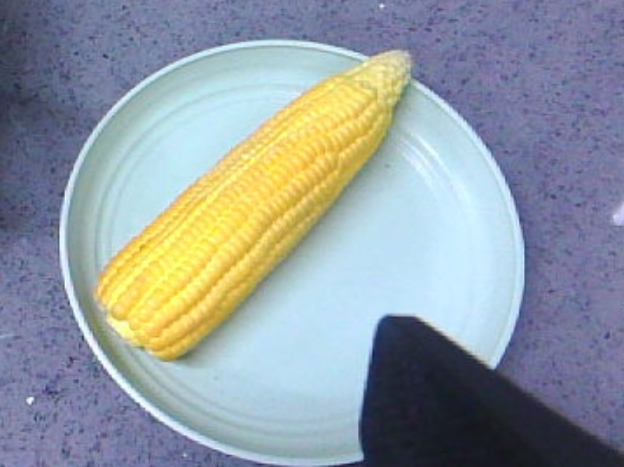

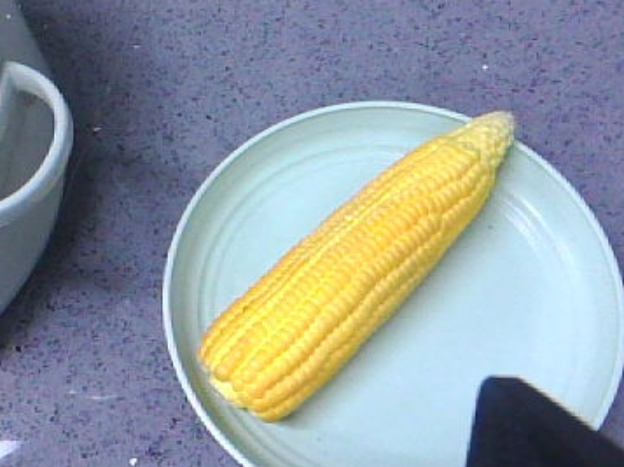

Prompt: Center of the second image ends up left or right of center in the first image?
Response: left

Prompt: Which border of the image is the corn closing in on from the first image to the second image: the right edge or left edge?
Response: right edge

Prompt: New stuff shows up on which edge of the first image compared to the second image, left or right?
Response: right

